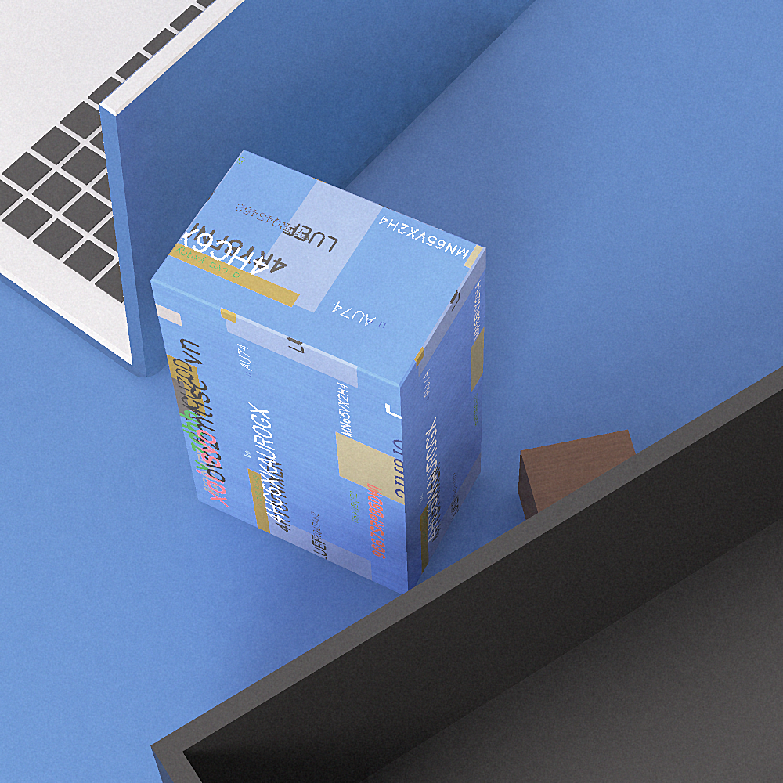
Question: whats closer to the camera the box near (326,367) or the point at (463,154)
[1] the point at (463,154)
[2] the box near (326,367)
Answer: [2] the box near (326,367)

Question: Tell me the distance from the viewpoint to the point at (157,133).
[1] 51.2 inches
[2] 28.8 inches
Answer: [2] 28.8 inches

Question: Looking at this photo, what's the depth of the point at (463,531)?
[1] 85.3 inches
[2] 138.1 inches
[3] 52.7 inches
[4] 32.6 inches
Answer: [4] 32.6 inches

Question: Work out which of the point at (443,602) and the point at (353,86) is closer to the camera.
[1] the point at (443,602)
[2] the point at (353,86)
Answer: [1] the point at (443,602)

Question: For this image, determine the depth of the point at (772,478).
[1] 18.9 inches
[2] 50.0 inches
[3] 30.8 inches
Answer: [3] 30.8 inches

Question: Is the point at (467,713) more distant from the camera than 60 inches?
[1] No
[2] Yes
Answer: [1] No

